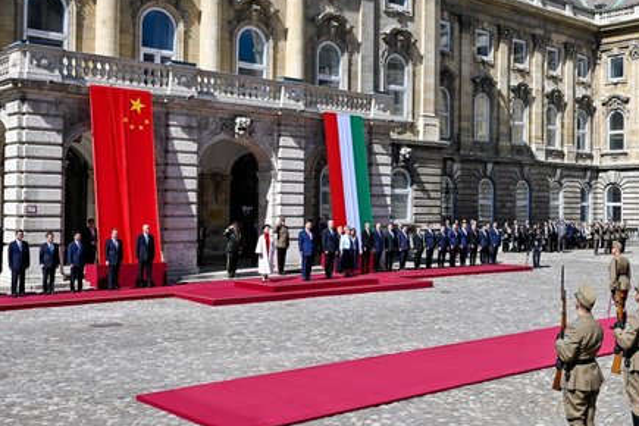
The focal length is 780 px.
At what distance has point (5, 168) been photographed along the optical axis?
2298 cm

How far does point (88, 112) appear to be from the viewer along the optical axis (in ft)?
74.4

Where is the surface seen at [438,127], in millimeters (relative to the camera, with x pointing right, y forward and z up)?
(5689, 37092, 4108)

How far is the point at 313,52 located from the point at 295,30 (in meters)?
1.38

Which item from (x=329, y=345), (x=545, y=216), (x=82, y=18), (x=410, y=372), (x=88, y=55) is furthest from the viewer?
(x=545, y=216)

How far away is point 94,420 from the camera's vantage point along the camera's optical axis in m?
9.24

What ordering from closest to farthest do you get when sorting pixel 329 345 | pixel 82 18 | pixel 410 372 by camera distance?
pixel 410 372 → pixel 329 345 → pixel 82 18

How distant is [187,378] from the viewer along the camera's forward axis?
11.5 metres

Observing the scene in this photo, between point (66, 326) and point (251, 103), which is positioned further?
point (251, 103)

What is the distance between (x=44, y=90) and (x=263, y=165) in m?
7.93

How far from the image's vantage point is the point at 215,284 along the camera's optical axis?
76.2ft

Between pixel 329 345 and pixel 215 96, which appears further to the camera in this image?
pixel 215 96

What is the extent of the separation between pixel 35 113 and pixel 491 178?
29660 mm

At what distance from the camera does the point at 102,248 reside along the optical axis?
71.0 feet

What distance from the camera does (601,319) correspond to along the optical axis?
17.4 metres

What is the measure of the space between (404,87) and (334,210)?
434 inches

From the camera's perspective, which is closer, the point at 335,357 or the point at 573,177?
the point at 335,357

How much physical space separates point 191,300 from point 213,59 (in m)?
12.0

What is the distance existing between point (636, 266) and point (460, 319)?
1811 cm

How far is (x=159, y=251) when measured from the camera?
74.7 feet

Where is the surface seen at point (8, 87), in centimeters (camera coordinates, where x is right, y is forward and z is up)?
(-843, 2143, 341)

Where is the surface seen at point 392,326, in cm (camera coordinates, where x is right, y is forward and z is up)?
(153, 1622, -237)

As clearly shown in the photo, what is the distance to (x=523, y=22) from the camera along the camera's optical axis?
1870 inches
